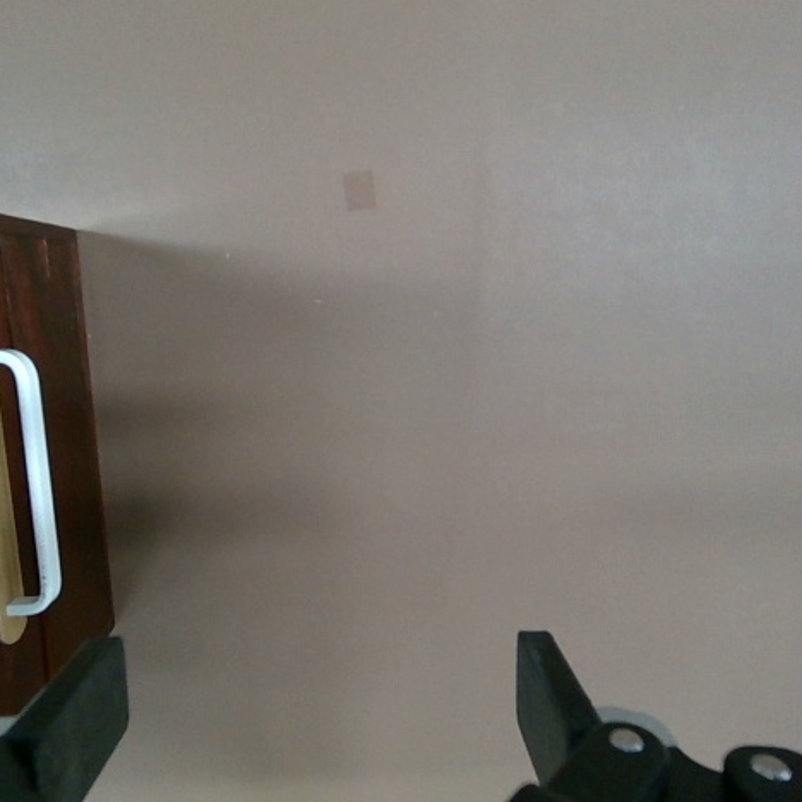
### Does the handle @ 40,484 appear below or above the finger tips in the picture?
In the picture, the handle @ 40,484 is above the finger tips.

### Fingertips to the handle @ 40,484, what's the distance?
Close to 12.2 inches.

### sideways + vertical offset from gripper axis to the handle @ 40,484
Move the gripper 7.4 inches left and 1.6 inches down.

